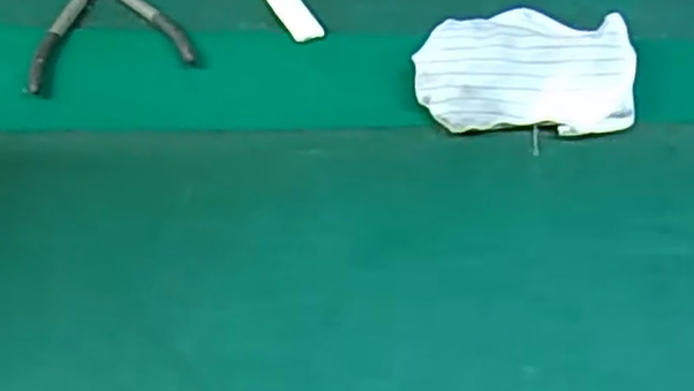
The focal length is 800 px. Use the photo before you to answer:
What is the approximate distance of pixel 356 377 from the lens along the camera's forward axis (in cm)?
39.4

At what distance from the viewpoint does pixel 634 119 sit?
1.608 ft

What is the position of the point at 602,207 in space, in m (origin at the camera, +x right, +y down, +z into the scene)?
(0.138, 0.006, 0.446)

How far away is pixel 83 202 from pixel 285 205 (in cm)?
11.6

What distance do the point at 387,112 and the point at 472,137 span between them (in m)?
0.054

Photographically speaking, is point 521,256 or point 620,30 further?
point 620,30

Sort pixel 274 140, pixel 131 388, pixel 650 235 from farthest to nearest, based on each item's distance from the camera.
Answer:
pixel 274 140
pixel 650 235
pixel 131 388

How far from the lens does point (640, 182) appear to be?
1.506ft

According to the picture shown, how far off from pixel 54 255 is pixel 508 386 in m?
0.247

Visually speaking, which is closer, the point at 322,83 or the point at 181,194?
the point at 181,194

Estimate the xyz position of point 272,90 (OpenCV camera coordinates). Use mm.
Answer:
(-48, -68, 512)

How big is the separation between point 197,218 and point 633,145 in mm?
256

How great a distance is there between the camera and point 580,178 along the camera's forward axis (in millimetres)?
463

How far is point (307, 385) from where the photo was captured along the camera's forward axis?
0.391 meters

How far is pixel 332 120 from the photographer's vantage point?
0.495 metres

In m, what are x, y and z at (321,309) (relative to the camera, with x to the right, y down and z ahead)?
(-0.013, 0.058, 0.408)

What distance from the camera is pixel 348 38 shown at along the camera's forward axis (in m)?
0.539

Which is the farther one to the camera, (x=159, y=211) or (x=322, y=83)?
(x=322, y=83)

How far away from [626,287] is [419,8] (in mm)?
246

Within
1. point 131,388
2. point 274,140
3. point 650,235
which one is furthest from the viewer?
point 274,140

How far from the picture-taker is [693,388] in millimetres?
389

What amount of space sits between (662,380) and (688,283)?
2.22 inches

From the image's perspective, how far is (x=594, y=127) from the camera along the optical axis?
476mm
